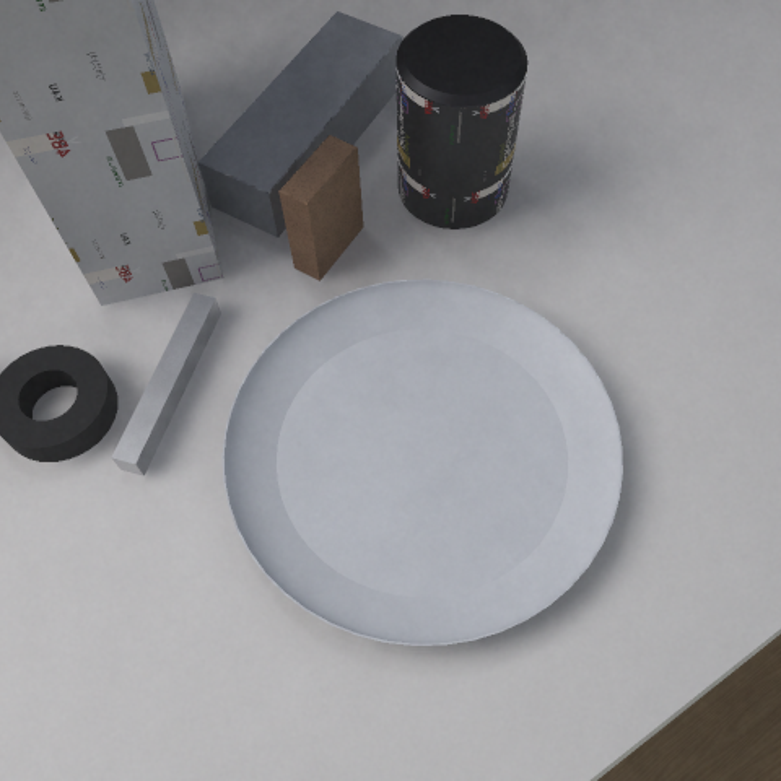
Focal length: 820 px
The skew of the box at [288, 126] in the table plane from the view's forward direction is 32 deg.
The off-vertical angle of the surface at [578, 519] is 68 deg.
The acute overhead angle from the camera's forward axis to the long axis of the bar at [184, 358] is 18 deg.
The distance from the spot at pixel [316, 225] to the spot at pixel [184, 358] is 108 mm.
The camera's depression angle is 61 deg.
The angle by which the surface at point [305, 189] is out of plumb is 89 deg.
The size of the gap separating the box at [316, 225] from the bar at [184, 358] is 54 mm.
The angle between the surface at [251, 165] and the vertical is 90 deg.
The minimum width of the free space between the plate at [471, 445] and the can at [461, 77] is 51 mm.
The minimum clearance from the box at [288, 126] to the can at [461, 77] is 42 mm.
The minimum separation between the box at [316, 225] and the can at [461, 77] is 31 mm.
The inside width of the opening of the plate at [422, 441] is 214 mm.
